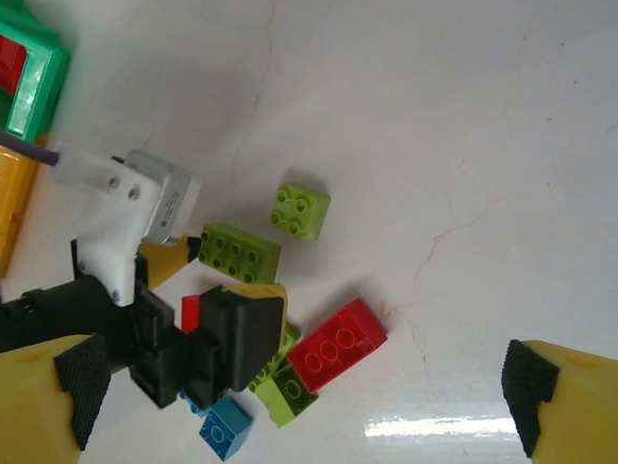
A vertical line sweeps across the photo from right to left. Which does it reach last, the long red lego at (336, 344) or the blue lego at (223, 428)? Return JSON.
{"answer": "the blue lego"}

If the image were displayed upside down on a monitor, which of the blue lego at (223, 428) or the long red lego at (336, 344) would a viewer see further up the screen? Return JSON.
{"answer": "the blue lego"}

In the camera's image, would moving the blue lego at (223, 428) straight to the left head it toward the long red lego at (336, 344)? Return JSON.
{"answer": "no"}

